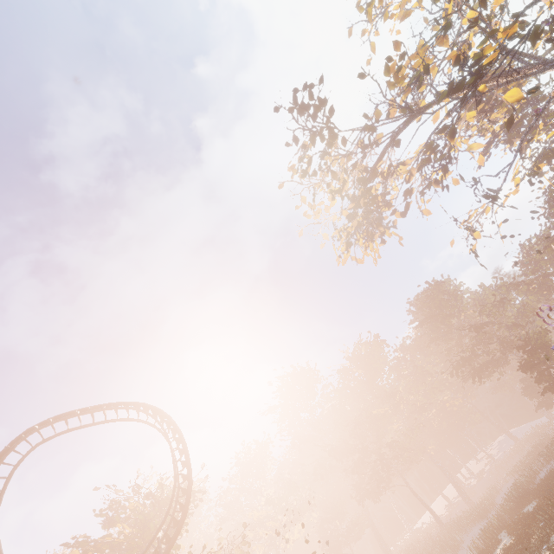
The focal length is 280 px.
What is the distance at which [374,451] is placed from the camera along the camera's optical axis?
5188cm

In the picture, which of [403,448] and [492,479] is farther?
[492,479]

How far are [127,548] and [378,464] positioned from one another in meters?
41.7

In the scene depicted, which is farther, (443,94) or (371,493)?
(371,493)

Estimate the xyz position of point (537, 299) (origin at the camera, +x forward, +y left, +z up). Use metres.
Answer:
(45.62, -42.84, -3.78)

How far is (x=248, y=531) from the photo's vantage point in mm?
47094

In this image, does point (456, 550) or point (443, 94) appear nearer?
point (443, 94)

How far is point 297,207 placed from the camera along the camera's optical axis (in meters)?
23.3

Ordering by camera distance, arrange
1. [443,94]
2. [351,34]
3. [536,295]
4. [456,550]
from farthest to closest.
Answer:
[536,295] → [456,550] → [351,34] → [443,94]

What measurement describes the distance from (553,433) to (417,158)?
56.0m

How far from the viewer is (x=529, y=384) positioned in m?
48.0

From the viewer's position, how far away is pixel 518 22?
13.2 m

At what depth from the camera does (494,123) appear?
35.8 m

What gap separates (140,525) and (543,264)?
64.2m

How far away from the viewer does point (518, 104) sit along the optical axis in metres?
34.3

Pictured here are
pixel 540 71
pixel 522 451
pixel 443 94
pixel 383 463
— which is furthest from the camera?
pixel 522 451

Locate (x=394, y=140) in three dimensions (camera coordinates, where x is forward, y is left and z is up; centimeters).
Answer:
(2033, -861, 1001)

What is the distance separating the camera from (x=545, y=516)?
59.8 ft

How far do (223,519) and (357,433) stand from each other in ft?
96.3

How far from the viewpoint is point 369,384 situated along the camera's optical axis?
62.3m

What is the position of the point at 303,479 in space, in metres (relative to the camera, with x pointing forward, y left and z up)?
(58.06, -5.53, -42.37)

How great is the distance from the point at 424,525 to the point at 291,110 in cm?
10357

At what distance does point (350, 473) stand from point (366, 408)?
40.3 feet
